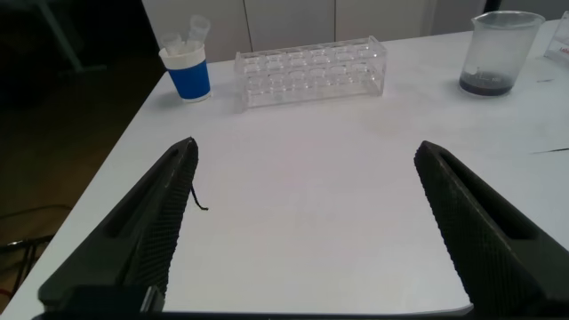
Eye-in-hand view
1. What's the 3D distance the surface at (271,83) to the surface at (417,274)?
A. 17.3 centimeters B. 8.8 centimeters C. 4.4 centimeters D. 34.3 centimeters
D. 34.3 centimeters
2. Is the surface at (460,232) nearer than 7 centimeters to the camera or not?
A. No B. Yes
A. No
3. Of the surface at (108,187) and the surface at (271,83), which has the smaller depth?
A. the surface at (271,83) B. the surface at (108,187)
B. the surface at (108,187)
